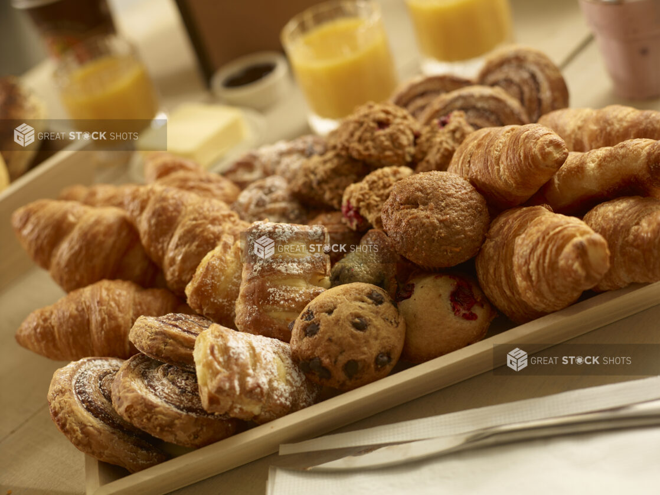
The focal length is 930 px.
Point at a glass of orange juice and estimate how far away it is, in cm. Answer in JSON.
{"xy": [105, 81], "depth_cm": 83.8}
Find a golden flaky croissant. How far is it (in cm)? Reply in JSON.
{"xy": [94, 321], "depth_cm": 54.9}
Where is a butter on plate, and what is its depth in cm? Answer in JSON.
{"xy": [205, 131], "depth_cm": 77.9}
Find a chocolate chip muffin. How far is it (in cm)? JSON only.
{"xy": [348, 336], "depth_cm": 47.5}
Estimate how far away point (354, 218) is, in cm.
54.8
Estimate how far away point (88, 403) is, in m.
0.489
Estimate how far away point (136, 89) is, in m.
0.847
